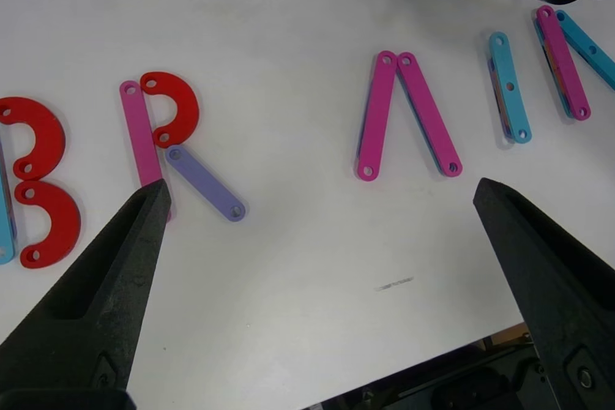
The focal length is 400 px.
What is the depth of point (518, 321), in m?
0.376
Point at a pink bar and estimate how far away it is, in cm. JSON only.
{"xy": [420, 97], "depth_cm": 38.3}
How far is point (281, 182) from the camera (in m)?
0.358
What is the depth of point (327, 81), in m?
0.380
